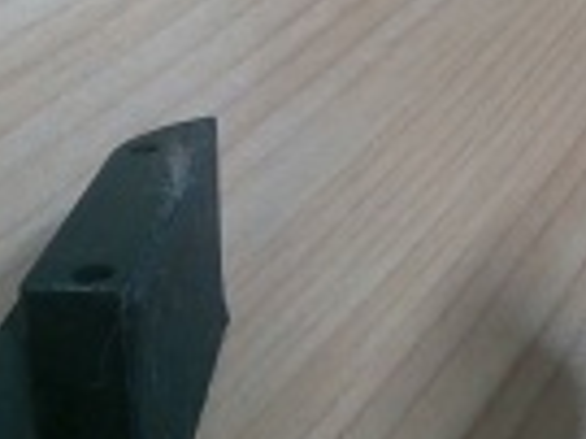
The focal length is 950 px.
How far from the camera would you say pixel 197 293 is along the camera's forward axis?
87 mm

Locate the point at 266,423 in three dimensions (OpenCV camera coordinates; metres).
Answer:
(-0.003, 0.022, 0.106)

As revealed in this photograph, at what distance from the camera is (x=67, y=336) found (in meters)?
0.07

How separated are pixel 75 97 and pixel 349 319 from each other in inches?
1.75

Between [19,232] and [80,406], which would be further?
[19,232]

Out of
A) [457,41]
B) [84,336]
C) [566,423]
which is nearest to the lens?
[84,336]

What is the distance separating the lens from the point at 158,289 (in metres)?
0.07

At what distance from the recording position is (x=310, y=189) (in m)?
0.12

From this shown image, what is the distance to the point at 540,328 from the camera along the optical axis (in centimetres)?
11.6

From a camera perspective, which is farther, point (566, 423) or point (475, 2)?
point (475, 2)

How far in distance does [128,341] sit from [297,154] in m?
0.06

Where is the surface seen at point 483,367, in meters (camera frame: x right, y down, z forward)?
(0.023, 0.018, 0.112)

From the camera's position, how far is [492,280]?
0.12 m

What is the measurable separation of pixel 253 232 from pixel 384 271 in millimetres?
17

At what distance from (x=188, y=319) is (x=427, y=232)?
0.150 feet

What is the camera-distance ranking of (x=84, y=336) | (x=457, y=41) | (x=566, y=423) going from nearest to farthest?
(x=84, y=336) < (x=566, y=423) < (x=457, y=41)

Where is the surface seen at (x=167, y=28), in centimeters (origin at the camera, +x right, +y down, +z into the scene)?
(-1.7, -2.6, 12.8)

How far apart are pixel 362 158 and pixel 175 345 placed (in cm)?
5.2

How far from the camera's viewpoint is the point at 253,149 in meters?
0.12

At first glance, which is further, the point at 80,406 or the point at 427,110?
the point at 427,110

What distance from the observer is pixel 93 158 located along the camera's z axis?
0.12m

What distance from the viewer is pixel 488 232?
4.78 inches
